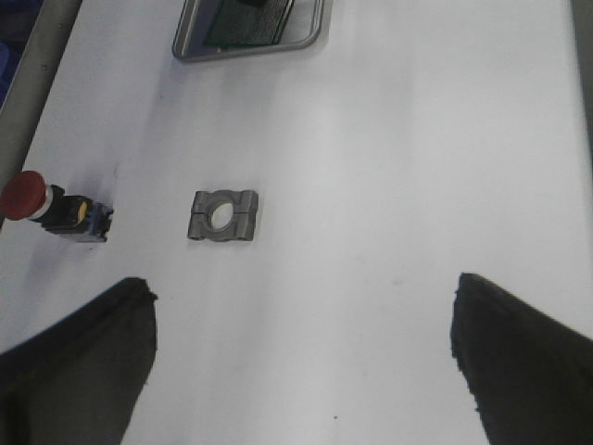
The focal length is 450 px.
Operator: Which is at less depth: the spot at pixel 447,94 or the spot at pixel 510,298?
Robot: the spot at pixel 510,298
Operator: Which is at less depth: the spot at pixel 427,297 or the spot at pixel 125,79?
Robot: the spot at pixel 427,297
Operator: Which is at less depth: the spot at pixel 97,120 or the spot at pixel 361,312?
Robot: the spot at pixel 361,312
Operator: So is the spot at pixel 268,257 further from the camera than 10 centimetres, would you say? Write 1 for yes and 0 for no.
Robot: 1
